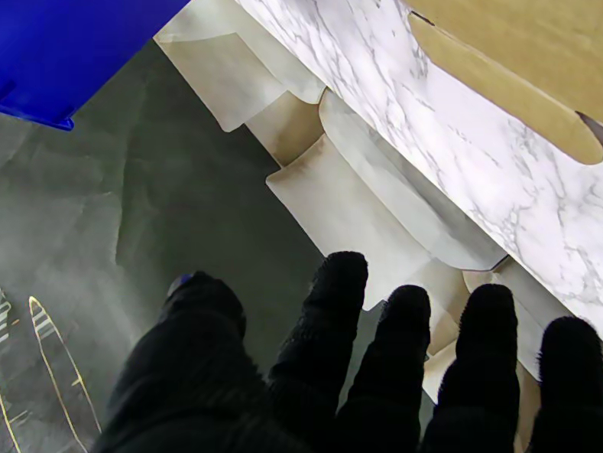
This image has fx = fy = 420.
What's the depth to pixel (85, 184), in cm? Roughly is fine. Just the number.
82
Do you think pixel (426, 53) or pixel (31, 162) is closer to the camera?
pixel (426, 53)
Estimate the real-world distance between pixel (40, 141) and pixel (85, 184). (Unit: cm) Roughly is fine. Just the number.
15
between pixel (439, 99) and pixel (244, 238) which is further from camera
pixel (244, 238)
